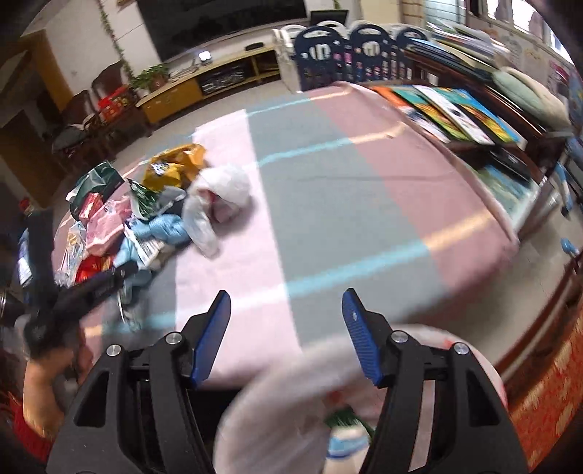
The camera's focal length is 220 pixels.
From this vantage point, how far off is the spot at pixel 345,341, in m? 0.169 metres.
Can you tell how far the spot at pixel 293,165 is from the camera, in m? 0.319 metres.
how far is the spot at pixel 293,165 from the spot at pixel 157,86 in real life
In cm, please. 236.6 centimetres.
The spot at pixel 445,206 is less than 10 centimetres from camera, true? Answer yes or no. No.
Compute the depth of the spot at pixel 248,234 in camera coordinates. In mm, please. 264 millimetres.
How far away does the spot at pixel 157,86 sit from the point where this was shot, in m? 1.618 metres.
